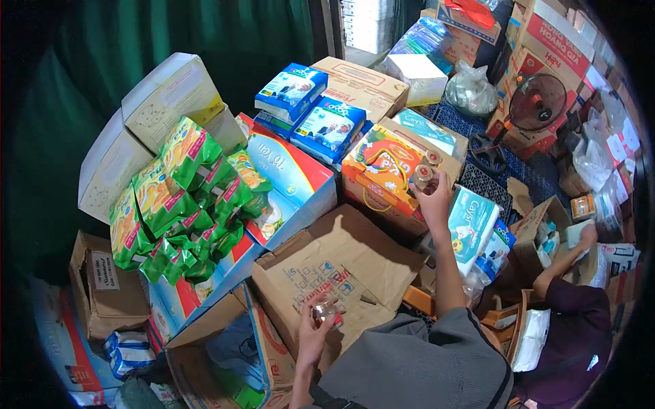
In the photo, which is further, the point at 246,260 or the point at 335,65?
the point at 335,65

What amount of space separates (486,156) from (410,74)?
0.935m

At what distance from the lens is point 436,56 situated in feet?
4.010

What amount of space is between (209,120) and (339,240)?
1.759 ft

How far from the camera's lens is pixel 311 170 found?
1.973 ft

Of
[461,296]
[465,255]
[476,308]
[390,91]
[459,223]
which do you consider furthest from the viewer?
[476,308]

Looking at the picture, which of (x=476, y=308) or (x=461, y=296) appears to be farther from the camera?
(x=476, y=308)

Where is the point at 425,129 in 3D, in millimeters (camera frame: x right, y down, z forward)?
(397, -310, 780)

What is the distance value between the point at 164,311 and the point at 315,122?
0.820 meters

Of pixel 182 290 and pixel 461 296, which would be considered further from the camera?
pixel 182 290

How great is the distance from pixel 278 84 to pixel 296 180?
1.160 feet

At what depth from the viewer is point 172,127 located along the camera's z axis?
1.256 ft

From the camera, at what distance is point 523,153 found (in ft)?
3.990

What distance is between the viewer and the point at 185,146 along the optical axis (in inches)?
12.32

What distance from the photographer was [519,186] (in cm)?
111.8

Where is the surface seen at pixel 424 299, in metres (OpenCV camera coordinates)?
(0.261, 0.268, 0.492)

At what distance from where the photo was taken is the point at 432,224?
0.457 meters

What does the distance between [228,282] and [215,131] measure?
435 millimetres

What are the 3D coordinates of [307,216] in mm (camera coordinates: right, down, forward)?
(-68, 42, 628)

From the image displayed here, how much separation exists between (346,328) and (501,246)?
0.620 meters

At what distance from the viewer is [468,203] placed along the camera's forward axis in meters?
0.650

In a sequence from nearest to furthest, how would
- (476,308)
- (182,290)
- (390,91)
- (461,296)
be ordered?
(461,296)
(182,290)
(390,91)
(476,308)

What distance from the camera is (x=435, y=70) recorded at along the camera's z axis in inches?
31.60
